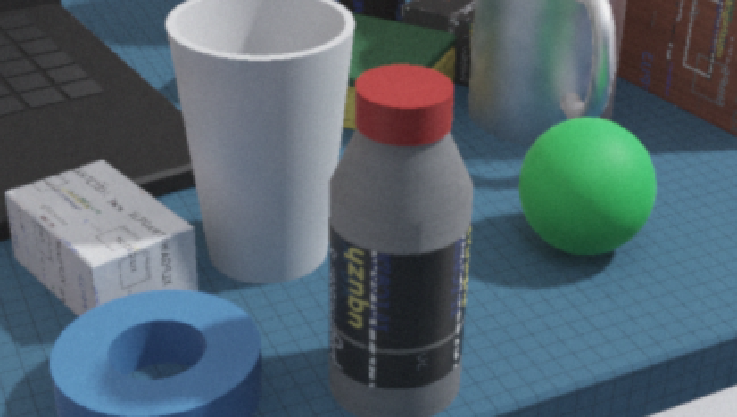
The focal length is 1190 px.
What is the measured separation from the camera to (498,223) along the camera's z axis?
515mm

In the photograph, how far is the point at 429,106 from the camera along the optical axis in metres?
0.354

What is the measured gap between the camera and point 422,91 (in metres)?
0.362

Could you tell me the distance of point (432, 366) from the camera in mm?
397

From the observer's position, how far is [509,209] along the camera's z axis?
525 millimetres

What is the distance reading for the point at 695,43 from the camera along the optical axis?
591 mm

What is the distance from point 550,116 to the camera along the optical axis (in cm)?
56.6

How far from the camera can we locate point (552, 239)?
1.568 feet
